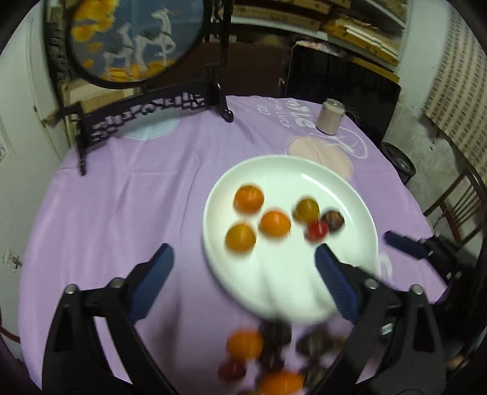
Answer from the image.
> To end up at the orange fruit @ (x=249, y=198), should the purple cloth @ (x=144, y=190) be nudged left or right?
right
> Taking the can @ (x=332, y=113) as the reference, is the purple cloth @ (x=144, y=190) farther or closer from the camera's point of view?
closer
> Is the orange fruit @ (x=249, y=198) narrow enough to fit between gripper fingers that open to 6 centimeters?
yep
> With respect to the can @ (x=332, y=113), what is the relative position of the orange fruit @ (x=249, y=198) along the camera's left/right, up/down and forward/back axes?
22.0 centimeters to the left; 21.2 centimeters down; 16.7 centimeters back
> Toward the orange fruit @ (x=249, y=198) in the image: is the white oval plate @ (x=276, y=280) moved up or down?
up
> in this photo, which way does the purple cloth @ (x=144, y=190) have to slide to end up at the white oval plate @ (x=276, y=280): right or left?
right
